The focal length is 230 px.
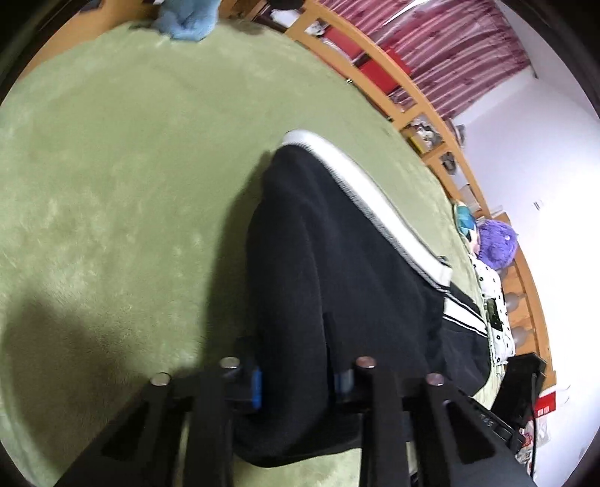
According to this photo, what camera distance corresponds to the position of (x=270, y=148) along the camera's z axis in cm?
22.4

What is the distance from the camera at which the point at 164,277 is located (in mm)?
109

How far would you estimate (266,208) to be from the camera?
135 mm

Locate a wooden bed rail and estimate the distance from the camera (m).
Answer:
(412, 97), 0.767 m

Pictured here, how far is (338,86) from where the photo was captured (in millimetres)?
645

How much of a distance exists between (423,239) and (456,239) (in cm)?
62.7

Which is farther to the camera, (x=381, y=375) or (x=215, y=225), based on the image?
(x=215, y=225)

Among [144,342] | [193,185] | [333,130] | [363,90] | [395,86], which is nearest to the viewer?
[144,342]

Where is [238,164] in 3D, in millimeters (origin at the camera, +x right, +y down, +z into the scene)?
(-49, -81, 181)

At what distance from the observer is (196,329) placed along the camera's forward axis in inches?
4.35

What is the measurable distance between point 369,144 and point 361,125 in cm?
10.6

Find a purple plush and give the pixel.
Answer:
[495,243]

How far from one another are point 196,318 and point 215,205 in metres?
0.078

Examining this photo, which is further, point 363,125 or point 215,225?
point 363,125

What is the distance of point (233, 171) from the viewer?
0.175m

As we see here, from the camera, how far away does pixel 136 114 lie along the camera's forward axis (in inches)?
5.04

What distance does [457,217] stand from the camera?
1.077 meters

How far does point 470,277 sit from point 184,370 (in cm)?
104.2

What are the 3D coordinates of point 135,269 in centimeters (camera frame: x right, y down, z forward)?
(-8.3, 0.5, 9.9)

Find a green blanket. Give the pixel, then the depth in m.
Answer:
(112, 168), 0.105 m
